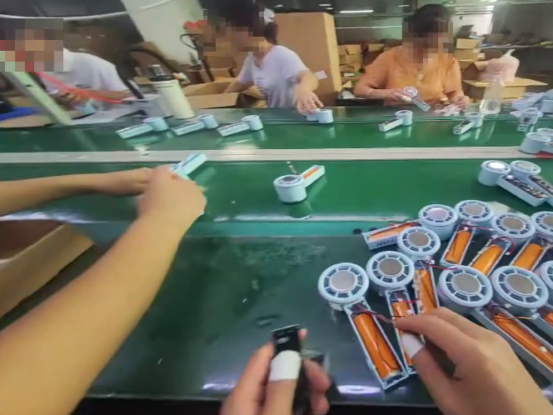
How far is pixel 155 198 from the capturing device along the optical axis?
1.527 feet

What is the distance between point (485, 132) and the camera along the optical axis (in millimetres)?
885

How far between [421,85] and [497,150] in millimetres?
678

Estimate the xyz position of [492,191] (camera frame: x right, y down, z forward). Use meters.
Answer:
(0.501, -0.040, 0.504)

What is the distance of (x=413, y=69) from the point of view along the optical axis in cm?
99.2

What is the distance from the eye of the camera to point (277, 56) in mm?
1242

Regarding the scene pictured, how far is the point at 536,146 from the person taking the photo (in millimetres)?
498

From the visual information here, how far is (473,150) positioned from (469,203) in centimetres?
42.7

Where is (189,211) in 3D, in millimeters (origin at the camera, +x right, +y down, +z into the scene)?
(-122, 4, 484)

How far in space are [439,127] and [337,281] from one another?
163.2cm

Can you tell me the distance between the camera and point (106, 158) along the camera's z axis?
3.335 ft

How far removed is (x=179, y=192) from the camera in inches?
19.56

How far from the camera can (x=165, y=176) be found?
0.503 metres

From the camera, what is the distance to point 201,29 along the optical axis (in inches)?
204.75

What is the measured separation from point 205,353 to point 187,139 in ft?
3.364

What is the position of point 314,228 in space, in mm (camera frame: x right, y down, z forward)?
(71, 52, 499)

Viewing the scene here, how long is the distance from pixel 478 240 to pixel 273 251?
1.072 feet
